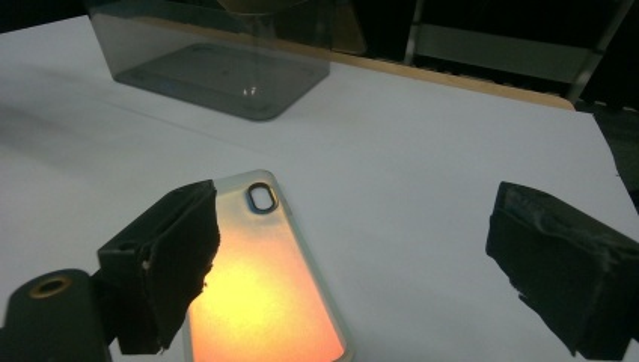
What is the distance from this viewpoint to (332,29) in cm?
38.1

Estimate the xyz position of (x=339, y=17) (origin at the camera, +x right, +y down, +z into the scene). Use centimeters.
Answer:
(2.8, -21.9, 43.9)

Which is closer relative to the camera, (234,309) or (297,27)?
(234,309)

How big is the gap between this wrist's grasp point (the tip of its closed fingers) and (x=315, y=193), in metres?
0.134

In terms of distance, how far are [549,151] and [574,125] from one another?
7.4 cm

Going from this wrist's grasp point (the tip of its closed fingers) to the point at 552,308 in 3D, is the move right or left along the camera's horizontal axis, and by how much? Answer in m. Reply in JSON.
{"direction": "right", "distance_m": 0.042}

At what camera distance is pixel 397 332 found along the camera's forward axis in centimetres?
16.6

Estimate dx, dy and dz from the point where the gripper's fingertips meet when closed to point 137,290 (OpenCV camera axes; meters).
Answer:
(-0.042, 0.014, -0.052)

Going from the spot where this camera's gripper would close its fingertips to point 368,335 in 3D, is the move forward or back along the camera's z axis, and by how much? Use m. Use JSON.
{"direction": "forward", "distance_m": 0.052}

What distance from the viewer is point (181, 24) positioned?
29.3cm

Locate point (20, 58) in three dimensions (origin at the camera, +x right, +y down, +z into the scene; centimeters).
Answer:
(-39.5, -16.2, 43.1)

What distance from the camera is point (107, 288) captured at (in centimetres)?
6.1

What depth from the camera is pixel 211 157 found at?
0.275m

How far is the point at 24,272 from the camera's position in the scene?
0.185 m

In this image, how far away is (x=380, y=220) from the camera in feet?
0.742

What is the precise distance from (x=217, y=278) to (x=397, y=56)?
6.284 feet

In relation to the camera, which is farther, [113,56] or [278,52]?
[113,56]

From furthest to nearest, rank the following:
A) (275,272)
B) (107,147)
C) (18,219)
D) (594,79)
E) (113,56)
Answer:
(594,79) → (113,56) → (107,147) → (18,219) → (275,272)

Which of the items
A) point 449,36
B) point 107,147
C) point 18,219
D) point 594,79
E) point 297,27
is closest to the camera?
point 18,219

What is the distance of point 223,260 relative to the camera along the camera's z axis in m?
0.197

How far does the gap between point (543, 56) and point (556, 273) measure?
5.840 ft

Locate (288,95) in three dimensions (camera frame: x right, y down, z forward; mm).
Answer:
(-31, -87, 338)

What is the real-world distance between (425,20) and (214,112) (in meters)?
1.618

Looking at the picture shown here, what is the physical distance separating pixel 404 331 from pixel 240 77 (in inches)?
9.64

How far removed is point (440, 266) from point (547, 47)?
5.484 feet

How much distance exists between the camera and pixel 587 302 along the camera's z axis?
0.204 feet

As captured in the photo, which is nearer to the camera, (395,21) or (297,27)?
(297,27)
